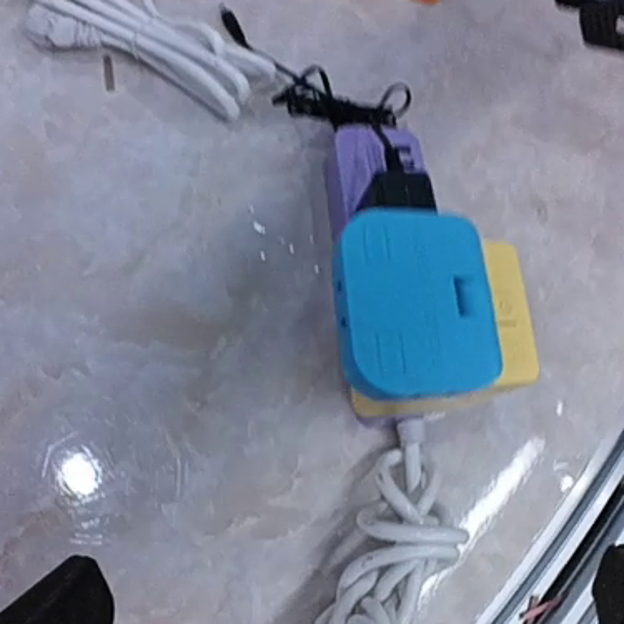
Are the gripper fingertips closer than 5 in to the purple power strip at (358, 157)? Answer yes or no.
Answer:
no
